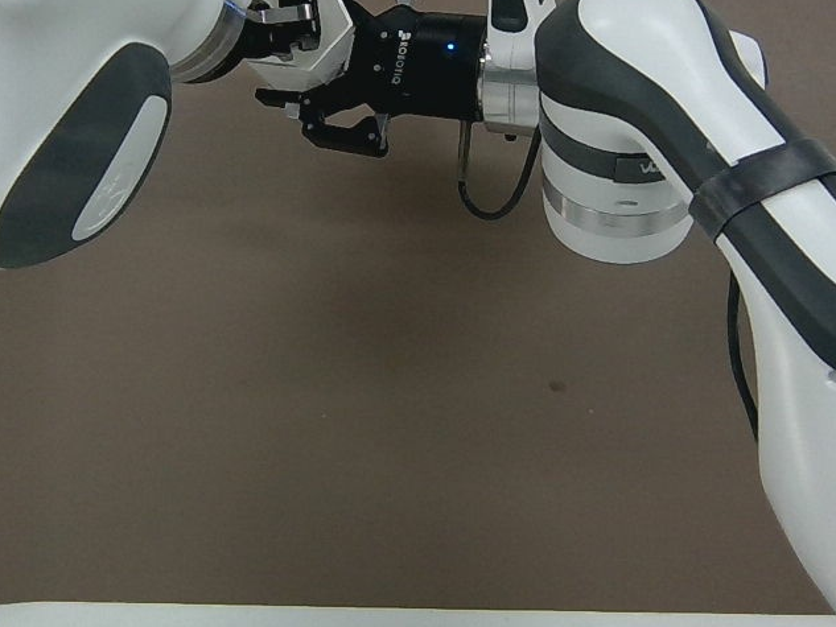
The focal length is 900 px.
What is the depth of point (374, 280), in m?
0.84
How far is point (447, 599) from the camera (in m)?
0.82
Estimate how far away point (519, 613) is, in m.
0.82
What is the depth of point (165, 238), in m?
0.85
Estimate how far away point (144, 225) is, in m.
0.85
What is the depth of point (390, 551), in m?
0.82
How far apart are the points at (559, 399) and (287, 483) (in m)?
0.26
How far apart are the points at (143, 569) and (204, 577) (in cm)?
5.6
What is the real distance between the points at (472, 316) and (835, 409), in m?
0.48
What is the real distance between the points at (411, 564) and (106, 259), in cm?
39.8
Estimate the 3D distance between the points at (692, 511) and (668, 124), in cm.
53.1
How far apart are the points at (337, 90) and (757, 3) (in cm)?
46.5
